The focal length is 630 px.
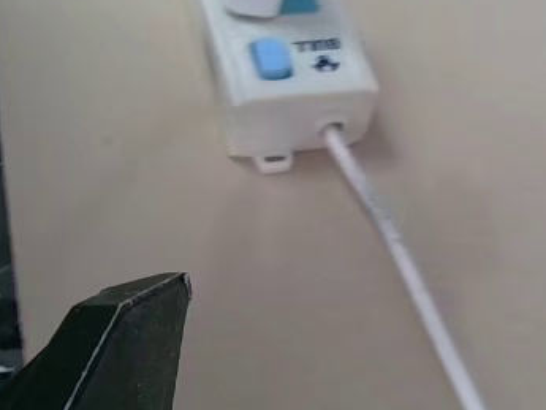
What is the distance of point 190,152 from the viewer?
0.24 meters

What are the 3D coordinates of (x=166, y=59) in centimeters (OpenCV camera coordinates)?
(-4.4, -6.1, 27.2)

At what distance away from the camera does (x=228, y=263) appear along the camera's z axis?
21.8cm

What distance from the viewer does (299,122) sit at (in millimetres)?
234

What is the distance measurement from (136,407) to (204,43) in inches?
7.79

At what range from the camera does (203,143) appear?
248mm

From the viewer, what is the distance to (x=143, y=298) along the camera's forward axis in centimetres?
8.2

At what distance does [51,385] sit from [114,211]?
164 millimetres

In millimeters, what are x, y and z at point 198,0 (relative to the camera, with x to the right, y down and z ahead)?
(-28, -80, 251)

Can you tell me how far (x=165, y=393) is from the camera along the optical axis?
92mm

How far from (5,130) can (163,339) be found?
7.09 inches

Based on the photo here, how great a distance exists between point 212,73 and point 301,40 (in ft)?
0.13

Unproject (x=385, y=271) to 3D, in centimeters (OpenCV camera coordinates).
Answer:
(4.1, 2.4, 22.0)

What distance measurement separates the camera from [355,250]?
226 millimetres

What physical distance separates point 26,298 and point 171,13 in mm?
150

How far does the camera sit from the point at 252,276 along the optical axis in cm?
21.5

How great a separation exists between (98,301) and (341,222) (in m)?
0.16

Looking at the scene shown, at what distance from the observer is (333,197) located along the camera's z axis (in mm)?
241
